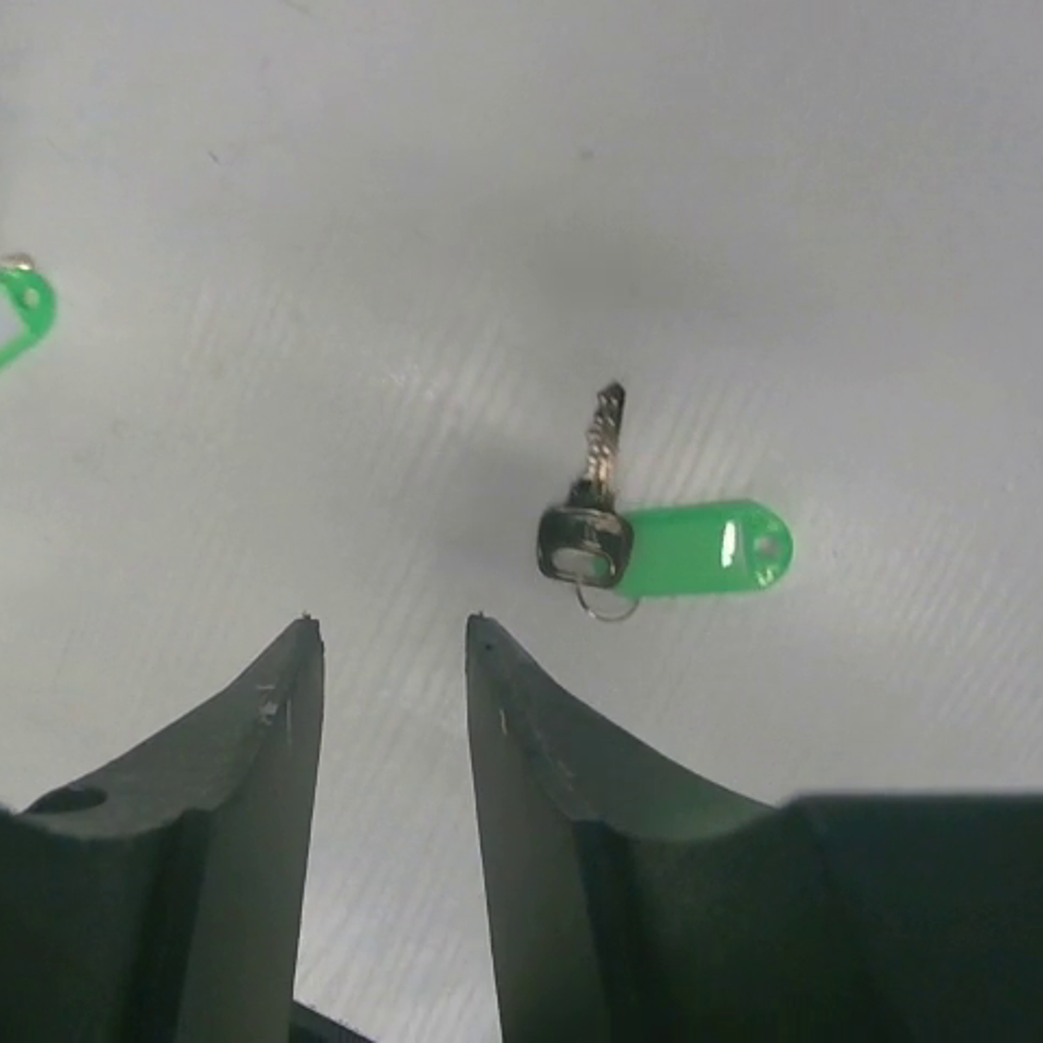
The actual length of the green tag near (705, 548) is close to 0.039 meters.
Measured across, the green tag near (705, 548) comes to 0.023 meters.
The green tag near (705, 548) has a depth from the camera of 0.217 meters.
